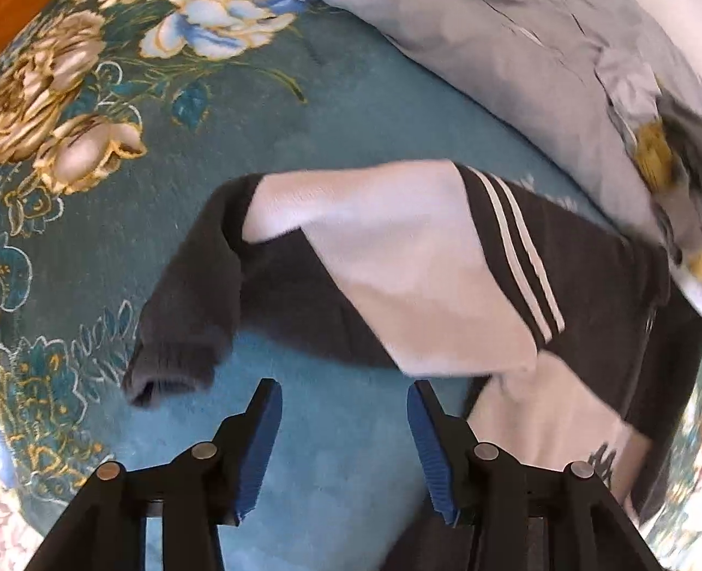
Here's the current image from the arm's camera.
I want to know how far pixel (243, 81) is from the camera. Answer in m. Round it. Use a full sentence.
Looking through the camera, pixel (243, 81) is about 0.24 meters away.

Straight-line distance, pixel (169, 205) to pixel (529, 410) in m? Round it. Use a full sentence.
From pixel (169, 205) to pixel (529, 410) it is 0.32 meters.

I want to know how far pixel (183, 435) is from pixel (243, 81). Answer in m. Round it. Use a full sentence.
Between pixel (183, 435) and pixel (243, 81), the distance is 0.29 meters.

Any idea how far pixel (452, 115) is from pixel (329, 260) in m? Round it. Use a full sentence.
A string stretched from pixel (452, 115) to pixel (329, 260) would measure 0.18 meters.

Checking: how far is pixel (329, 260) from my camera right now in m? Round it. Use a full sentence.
From the viewpoint of this photo, pixel (329, 260) is 0.22 meters away.

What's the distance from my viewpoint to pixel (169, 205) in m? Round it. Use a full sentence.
The camera sees pixel (169, 205) at a depth of 0.22 meters.

